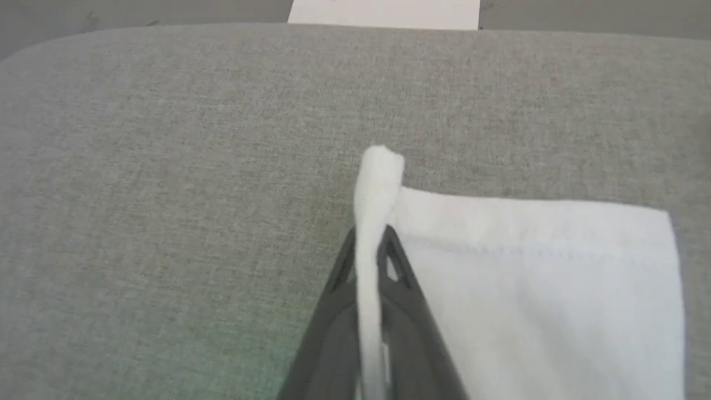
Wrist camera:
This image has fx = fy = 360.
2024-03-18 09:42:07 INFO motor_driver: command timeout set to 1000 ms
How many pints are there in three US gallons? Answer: There are 24 US pints in three US gallons.
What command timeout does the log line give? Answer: The command timeout is set to 1000 ms.
Quick one: depth of point (255, 311)? Answer: 4 in.
Checking: how far is the grey table seen at (110, 178) from my camera right now? Answer: 6 in.
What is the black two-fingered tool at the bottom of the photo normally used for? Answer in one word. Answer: Gripping
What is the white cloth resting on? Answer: A grey surface
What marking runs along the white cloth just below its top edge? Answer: A hem or seam line
